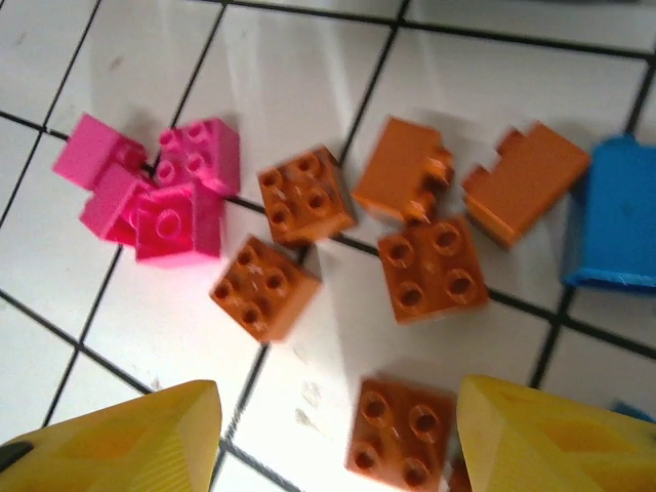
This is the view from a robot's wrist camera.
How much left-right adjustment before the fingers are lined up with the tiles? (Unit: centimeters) left by 0.5 centimeters
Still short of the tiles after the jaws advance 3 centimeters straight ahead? yes
